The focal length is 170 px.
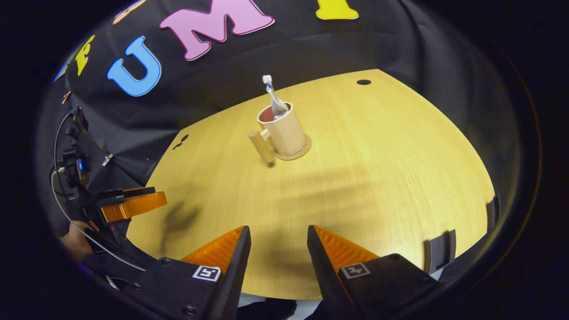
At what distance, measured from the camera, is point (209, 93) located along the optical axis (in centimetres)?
59.4

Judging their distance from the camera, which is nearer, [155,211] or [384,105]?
[384,105]

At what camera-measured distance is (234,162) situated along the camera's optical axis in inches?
16.17

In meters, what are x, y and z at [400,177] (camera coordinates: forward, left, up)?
(0.218, -0.192, -0.034)

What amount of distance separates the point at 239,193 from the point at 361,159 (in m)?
0.256

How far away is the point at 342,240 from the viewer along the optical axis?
0.109 metres

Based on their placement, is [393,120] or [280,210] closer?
[280,210]

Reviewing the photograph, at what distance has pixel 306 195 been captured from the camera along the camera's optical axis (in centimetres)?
27.0

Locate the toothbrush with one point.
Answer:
[269, 87]

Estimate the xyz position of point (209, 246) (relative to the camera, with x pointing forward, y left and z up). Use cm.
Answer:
(9.9, 5.6, -7.6)

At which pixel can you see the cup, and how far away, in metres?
(287,131), 0.308 metres

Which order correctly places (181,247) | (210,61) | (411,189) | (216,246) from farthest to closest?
(210,61) > (181,247) > (411,189) > (216,246)

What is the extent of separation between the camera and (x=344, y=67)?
518mm

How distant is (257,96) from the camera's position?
0.649 metres

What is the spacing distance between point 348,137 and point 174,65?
681 mm

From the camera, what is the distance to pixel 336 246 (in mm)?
102

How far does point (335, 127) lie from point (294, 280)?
0.354 meters

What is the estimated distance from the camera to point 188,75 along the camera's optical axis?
487mm

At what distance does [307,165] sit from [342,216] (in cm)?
13.5
